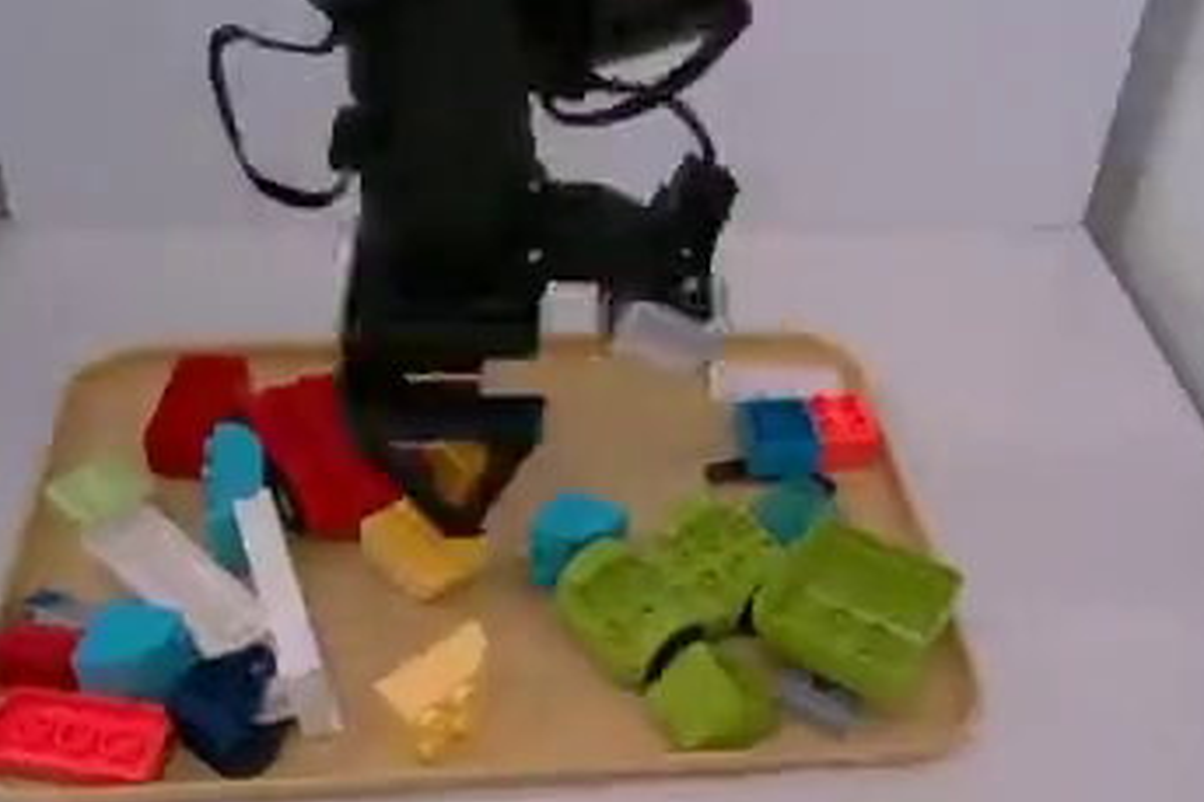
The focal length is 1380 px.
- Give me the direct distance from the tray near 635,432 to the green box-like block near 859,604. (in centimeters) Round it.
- I'd say 16 centimeters.
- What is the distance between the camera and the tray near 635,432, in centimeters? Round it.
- It's 65 centimeters away.
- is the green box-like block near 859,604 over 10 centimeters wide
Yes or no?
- No.
